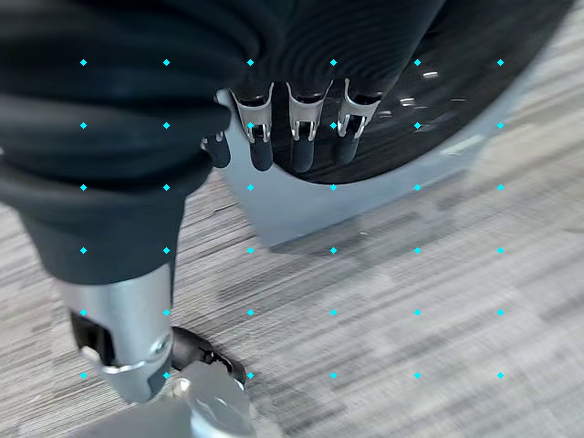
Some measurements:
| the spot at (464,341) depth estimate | 0.587 m |
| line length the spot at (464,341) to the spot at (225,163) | 0.640 m |
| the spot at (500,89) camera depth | 0.433 m |
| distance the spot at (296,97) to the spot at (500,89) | 0.477 m |
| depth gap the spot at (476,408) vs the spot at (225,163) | 0.372 m |
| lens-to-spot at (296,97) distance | 0.124 m |
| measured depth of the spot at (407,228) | 0.693 m |
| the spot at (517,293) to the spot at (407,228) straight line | 0.252 m |
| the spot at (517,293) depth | 0.606 m |
